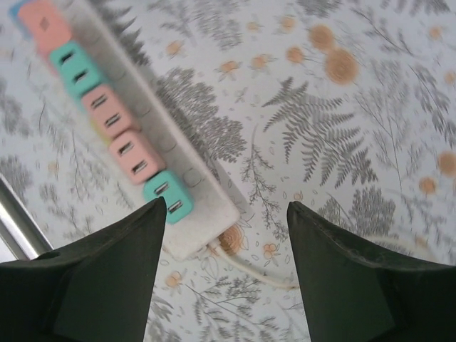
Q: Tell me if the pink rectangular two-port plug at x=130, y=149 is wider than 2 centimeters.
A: yes
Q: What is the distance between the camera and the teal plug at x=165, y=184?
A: 22.6 centimeters.
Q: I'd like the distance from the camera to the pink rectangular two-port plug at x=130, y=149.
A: Around 22.0 centimeters.
